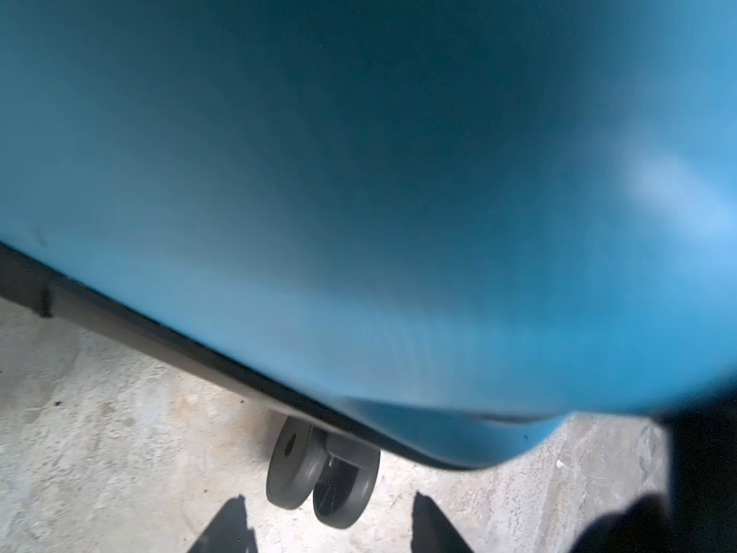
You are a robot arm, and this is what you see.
(1) How far is point (246,499) located from point (178,404) (cm)?
Solution: About 6.7 cm.
(2) Which is more close to camera, point (611,421) or point (291,517)?
Solution: I'd say point (291,517).
(3) Estimate depth: point (33,407). Report lengths in cm.
Solution: It's 16.6 cm away.
(4) Under 50 cm from the camera, point (246,499)? (Y/N)
Solution: Y
(5) ok so point (178,404) and point (616,423), which one is further away from the camera in this shot
Solution: Point (616,423) is farther.
(6) Compute the depth of point (624,495) in camera coordinates. Report lengths in cm.
Solution: Maybe 32.7 cm.
(7) Estimate, in the real 3D scene, the distance from point (616,423) to point (291,517). Report lengths in cm.
Solution: 29.6 cm
